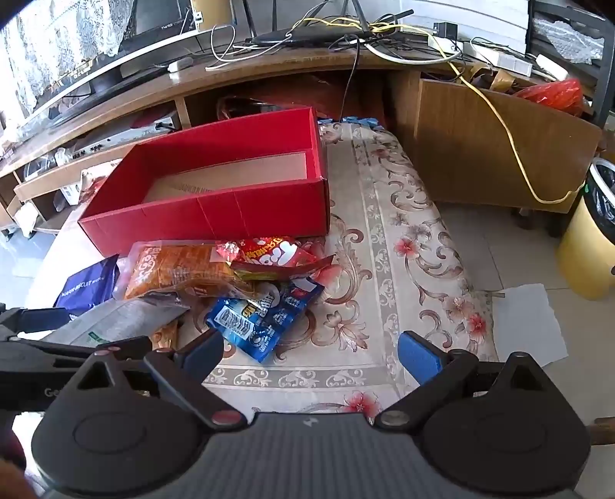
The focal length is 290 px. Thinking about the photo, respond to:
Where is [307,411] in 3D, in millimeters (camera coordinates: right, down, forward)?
(-2, 105, 191)

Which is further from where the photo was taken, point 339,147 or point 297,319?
point 339,147

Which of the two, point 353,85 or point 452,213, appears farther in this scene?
point 452,213

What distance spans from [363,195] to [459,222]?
17.83 inches

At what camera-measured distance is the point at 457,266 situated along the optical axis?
0.253 m

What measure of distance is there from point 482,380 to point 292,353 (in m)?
0.163

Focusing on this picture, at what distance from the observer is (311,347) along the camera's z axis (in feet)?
0.726

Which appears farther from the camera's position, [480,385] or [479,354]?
[479,354]

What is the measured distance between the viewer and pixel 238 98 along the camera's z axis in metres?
0.465

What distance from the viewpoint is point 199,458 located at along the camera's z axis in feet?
0.137

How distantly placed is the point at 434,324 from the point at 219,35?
2.991 feet

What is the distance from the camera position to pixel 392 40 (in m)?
0.416

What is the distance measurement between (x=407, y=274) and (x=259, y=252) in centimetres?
13.4

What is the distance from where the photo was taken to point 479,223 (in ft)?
2.101

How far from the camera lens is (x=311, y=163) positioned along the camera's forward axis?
36.8 cm

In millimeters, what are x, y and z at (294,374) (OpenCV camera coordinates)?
(-12, 82, 209)

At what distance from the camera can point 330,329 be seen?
0.229 m

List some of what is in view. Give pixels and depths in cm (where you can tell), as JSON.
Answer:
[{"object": "purple wafer biscuit pack", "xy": [88, 286], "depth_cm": 23.9}, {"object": "yellow bin", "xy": [588, 250]}, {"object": "orange pack", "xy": [177, 269], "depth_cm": 22.3}, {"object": "wooden cabinet", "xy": [500, 146], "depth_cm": 38.8}, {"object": "empty red box", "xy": [215, 215], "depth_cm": 25.9}, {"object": "wooden TV stand", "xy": [269, 65], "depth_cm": 35.9}]
